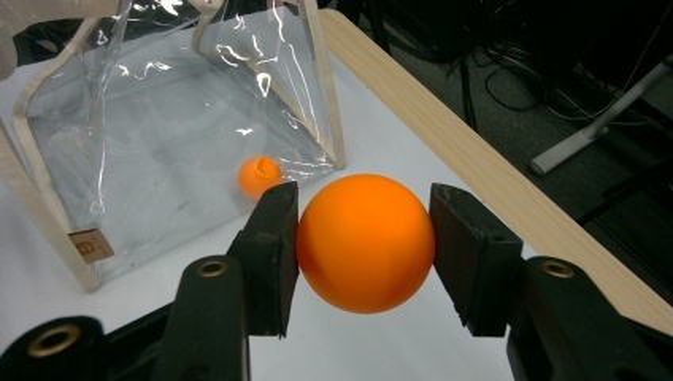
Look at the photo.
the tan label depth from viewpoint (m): 0.24
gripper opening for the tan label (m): 0.02
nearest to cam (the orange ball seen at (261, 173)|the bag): orange ball
